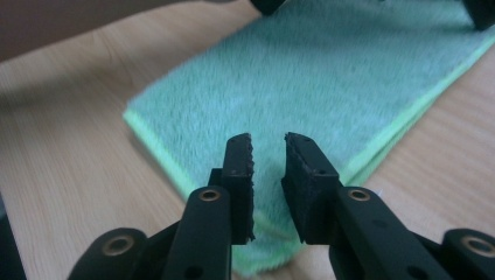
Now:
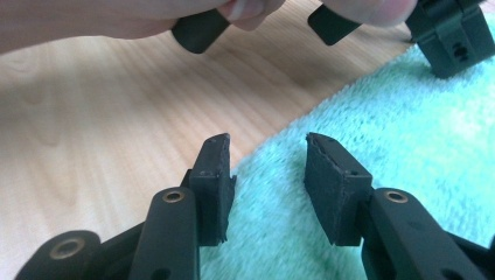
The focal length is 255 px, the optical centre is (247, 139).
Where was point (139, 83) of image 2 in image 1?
[164, 22]
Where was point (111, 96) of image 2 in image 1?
[147, 31]
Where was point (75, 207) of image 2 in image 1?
[139, 84]
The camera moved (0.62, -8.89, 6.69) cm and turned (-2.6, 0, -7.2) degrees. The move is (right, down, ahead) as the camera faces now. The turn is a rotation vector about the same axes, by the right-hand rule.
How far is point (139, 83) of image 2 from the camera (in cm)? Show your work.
Same point in image 1: (164, 22)
Lens distortion: small
Corrected for the turn = (164, 22) rotated by (2.6, 0, 7.2) degrees = (178, -2)
Shift in y = -2 - 83 = -85 px
Pixels from centre = -2 - 139 = -141 px
Depth = (focal length × move down - pixels from centre × move ahead) / shift = (255 × (-8.89) - (-141) × 6.69) / (-85) = (-2266.95 - (-943.29)) / (-85) = -1323.66 / (-85) = 15.6 cm
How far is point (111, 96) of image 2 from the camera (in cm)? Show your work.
Same point in image 1: (147, 31)
Lens distortion: small
Corrected for the turn = (147, 31) rotated by (2.6, 0, 7.2) degrees = (160, 5)
Shift in y = 5 - 96 = -91 px
Pixels from centre = 5 - 139 = -134 px
Depth = (focal length × move down - pixels from centre × move ahead) / shift = (255 × (-8.89) - (-134) × 6.69) / (-91) = (-2266.95 - (-896.46)) / (-91) = -1370.49 / (-91) = 15.1 cm
